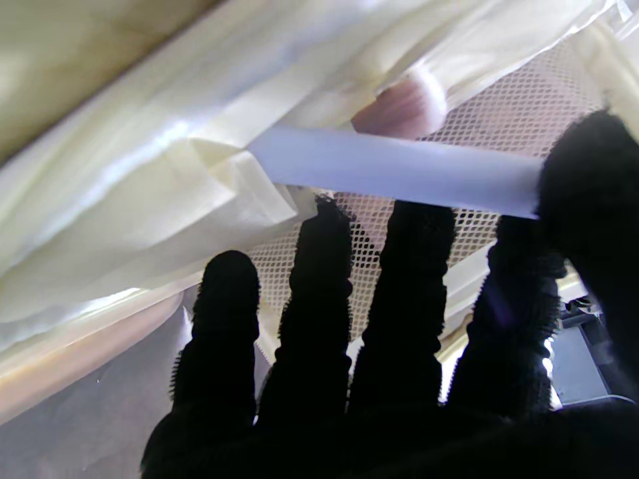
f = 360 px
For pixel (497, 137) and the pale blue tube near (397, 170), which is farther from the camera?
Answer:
pixel (497, 137)
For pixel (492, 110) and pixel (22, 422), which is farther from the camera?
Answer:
pixel (22, 422)
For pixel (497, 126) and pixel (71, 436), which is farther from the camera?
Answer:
pixel (71, 436)
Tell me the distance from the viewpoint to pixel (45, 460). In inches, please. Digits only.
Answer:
13.4
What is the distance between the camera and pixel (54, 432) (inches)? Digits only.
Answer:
13.9
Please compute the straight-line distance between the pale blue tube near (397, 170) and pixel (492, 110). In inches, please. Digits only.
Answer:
4.5
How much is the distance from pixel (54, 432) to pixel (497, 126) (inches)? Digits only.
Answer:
17.3
